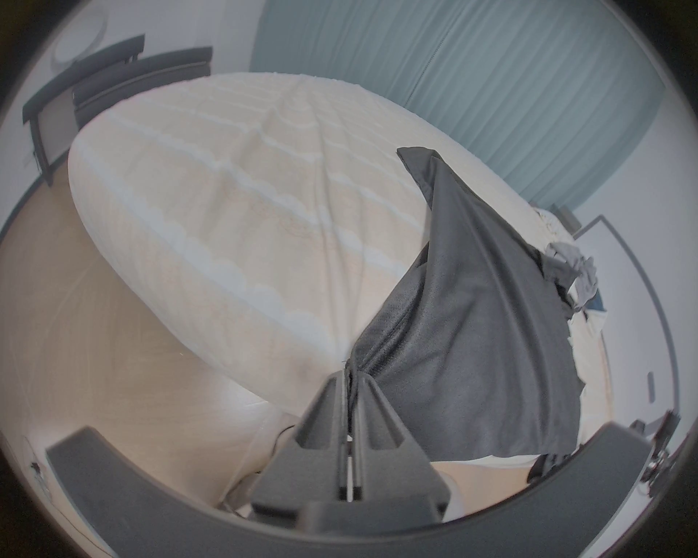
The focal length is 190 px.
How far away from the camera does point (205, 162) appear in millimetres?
129

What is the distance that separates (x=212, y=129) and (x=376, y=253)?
241 mm

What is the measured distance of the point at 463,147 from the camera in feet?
2.834

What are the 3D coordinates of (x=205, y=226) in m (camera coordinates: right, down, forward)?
(-0.096, -0.035, 0.106)

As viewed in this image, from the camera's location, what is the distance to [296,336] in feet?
0.324

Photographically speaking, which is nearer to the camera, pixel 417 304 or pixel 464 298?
pixel 417 304

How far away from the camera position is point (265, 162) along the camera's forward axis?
15.2 cm

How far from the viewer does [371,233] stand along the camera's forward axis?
153 mm

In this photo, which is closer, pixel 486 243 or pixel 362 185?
pixel 362 185

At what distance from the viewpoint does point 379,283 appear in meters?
0.130

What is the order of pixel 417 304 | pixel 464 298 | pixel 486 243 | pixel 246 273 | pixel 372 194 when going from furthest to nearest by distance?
1. pixel 486 243
2. pixel 372 194
3. pixel 464 298
4. pixel 417 304
5. pixel 246 273

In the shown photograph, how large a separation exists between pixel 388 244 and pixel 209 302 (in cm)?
13.4

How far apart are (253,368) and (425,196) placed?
259 mm

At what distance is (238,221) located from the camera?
116 millimetres

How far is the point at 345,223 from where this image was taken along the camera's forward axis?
14.8 centimetres

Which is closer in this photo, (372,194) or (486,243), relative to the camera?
(372,194)

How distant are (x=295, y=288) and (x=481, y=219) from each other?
0.841 ft

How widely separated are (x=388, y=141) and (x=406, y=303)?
12.96 inches

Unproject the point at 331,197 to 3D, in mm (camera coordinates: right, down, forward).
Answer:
(-15, -72, 158)

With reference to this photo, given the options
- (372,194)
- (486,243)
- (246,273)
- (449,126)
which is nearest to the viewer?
(246,273)

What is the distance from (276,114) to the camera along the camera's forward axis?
211mm

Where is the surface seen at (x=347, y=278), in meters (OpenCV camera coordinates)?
(0.000, 0.000, 0.124)

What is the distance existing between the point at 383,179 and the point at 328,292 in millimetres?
168
